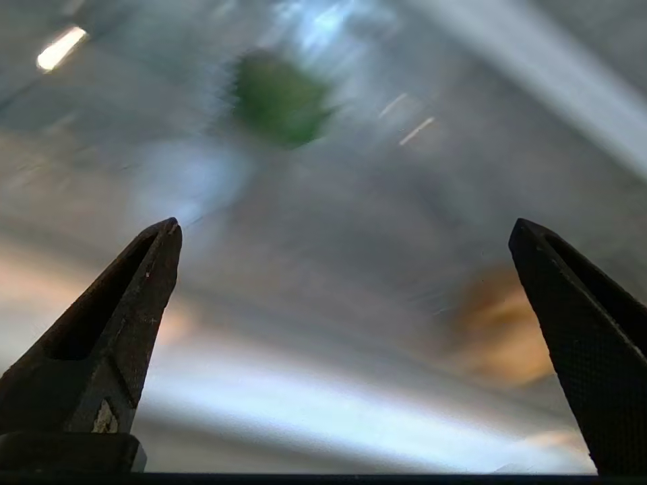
Compute the depth of the green pepper seen at x=279, y=100 in camera coordinates. I need it in inches.
Depth: 6.6 in.
Compute the depth of point x=327, y=458 in camera coordinates. I need it in inches.
Depth: 10.2 in.
Compute the depth of point x=234, y=317 in camera coordinates. I need it in inches.
Depth: 8.5 in.
Compute the depth of point x=3, y=166 in camera coordinates. I need it in inches.
Depth: 6.4 in.
Compute the depth of point x=546, y=438 in camera coordinates. I need it in inches.
Depth: 12.4 in.
Compute the depth of point x=255, y=213 in camera coordinates. I need it in inches.
Depth: 7.7 in.
